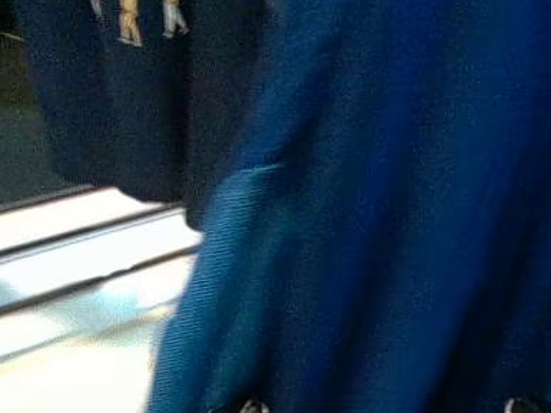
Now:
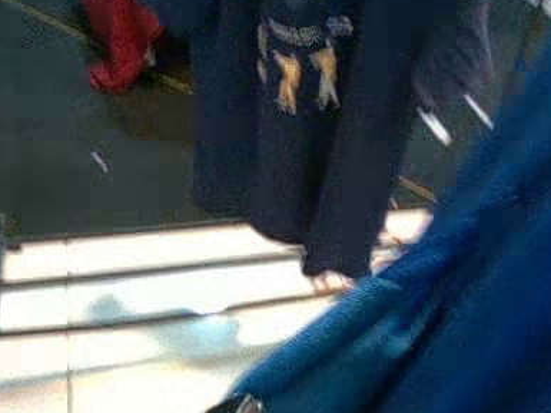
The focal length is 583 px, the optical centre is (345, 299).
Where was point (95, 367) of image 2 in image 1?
out of view
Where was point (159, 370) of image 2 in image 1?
[63, 350]
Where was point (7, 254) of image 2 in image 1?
out of view
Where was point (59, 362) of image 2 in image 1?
out of view
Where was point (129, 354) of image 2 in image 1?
[29, 338]
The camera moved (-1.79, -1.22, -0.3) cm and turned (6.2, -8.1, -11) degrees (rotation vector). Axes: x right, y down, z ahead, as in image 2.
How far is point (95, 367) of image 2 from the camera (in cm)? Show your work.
Same point in image 1: out of view, so can't triangulate
Estimated depth ≈ 93.8 cm
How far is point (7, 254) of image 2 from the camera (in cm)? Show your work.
Same point in image 1: out of view, so can't triangulate
Estimated depth ≈ 106.3 cm
